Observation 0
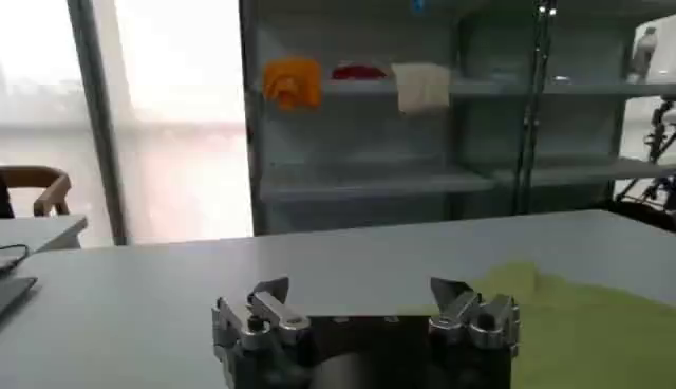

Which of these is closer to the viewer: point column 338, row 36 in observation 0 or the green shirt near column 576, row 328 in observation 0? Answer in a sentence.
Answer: When point column 338, row 36 in observation 0 and the green shirt near column 576, row 328 in observation 0 are compared by distance to the camera, the closer is the green shirt near column 576, row 328 in observation 0.
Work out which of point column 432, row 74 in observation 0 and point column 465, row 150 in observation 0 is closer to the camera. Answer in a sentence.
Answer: The nearer to the camera, of point column 432, row 74 in observation 0 and point column 465, row 150 in observation 0, is point column 432, row 74 in observation 0.
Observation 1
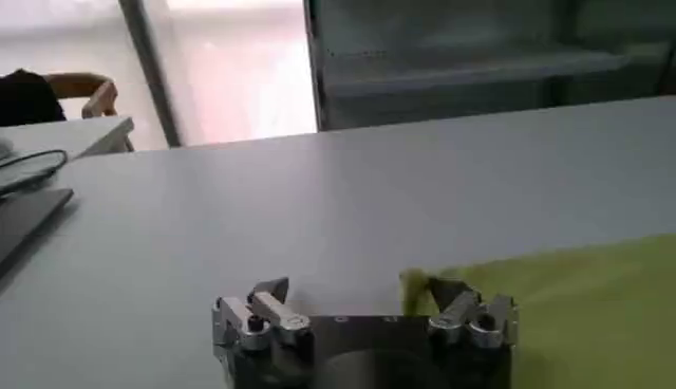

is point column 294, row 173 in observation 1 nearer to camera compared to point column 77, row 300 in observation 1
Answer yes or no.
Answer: No
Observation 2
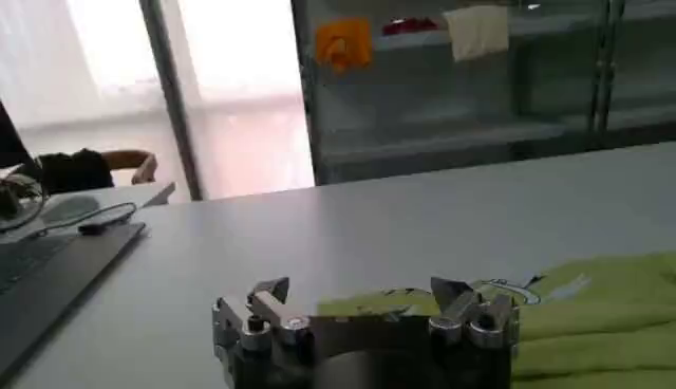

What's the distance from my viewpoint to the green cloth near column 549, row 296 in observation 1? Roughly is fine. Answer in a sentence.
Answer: The depth at the green cloth near column 549, row 296 in observation 1 is 208 mm.
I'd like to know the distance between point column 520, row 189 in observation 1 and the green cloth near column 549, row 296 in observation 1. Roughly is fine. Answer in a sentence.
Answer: Measured point to point, point column 520, row 189 in observation 1 and the green cloth near column 549, row 296 in observation 1 are 134 mm apart.
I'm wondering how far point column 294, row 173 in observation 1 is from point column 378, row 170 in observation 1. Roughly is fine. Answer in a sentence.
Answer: The segment joining point column 378, row 170 in observation 1 and point column 294, row 173 in observation 1 has a length of 92 mm.
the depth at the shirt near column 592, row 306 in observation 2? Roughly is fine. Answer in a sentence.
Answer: The depth of the shirt near column 592, row 306 in observation 2 is 306 mm.
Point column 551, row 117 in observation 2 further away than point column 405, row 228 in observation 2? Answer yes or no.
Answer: Yes
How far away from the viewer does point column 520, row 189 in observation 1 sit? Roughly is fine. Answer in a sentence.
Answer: In camera coordinates, point column 520, row 189 in observation 1 has a depth of 318 mm.
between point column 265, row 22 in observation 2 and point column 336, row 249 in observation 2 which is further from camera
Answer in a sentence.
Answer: When point column 265, row 22 in observation 2 and point column 336, row 249 in observation 2 are compared by camera distance, the farther is point column 265, row 22 in observation 2.
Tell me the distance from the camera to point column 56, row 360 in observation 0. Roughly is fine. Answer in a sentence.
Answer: Along the camera's viewing axis, point column 56, row 360 in observation 0 is 353 mm out.
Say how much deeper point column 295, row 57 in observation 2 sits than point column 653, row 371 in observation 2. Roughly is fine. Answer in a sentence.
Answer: Behind point column 653, row 371 in observation 2, at a greater camera distance, sits point column 295, row 57 in observation 2, by 1393 mm.
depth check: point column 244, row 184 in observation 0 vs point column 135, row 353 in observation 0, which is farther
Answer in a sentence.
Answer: Between point column 135, row 353 in observation 0 and point column 244, row 184 in observation 0, the one that lies farther from the camera is point column 244, row 184 in observation 0.
